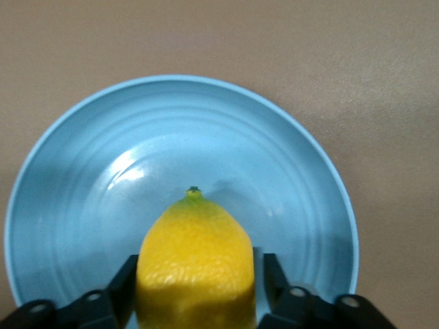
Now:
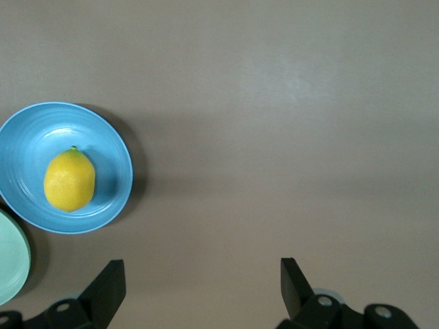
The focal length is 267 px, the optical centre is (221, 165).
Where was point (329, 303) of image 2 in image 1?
on the gripper
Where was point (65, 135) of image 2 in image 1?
[161, 165]
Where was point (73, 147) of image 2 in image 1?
[193, 191]
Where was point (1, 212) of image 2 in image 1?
out of view
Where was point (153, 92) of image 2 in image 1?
[358, 22]
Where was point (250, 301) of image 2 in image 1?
out of view
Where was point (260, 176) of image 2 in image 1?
out of view
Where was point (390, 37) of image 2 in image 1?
out of view
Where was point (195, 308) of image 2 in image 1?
out of view
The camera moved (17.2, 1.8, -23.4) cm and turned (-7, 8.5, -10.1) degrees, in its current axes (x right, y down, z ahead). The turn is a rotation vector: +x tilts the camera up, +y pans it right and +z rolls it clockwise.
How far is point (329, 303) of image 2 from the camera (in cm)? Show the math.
Match in image 1: it moves with the camera, so can't triangulate
Depth: about 10.2 cm
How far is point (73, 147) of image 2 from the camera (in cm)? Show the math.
Match in image 1: (193, 191)
Lens distortion: small
With the camera's turn undone = (193, 191) rotated by (7, -8.5, 10.1) degrees = (151, 150)
Disparity in x = 151 - 73 = 78 px
Pixels from centre = 151 - 221 = -70 px
Depth = (focal length * move right - pixels from centre * move ahead) / disparity = (267 * 17.2 - (-70) * (-23.4)) / 78 = (4592.4 - 1638) / 78 = 2954.4 / 78 = 37.9 cm
